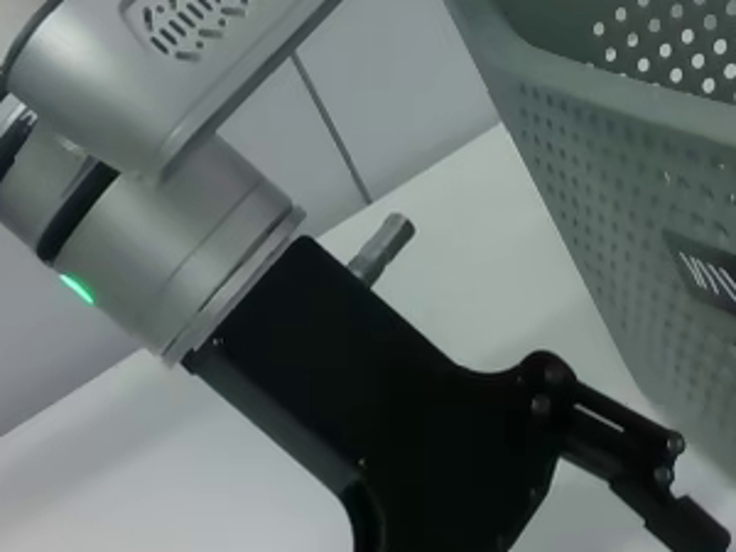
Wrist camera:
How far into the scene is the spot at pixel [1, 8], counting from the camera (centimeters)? About 38.5 cm from the camera.
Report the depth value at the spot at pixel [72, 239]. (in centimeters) Around 37.7 cm.
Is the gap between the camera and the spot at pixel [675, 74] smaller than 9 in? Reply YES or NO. NO
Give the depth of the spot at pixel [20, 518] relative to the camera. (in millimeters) Approximately 664 mm.
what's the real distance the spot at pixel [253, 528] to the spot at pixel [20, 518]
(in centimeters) I'd say 14.9 cm.
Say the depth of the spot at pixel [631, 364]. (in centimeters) It's 49.4 cm away.
